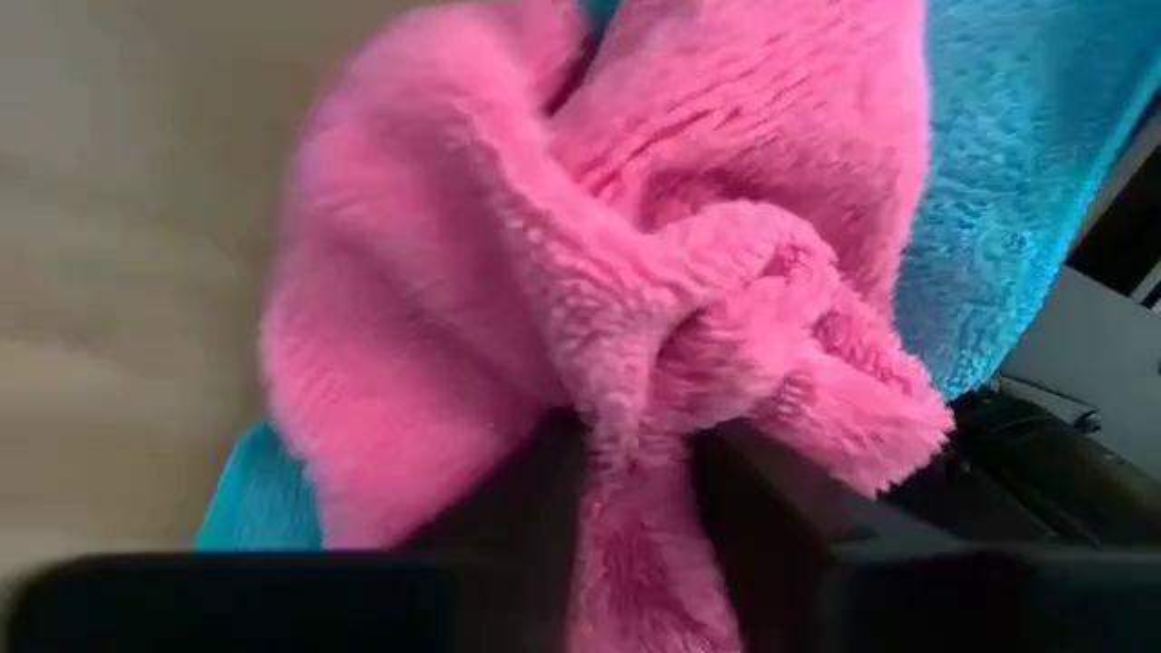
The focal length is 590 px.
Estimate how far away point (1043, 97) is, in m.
0.114
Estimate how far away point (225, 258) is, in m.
0.114
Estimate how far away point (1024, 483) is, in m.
0.128
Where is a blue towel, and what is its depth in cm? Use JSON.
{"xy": [1045, 64], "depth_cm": 11.2}
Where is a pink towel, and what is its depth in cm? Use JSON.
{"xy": [594, 234], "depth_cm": 8.3}
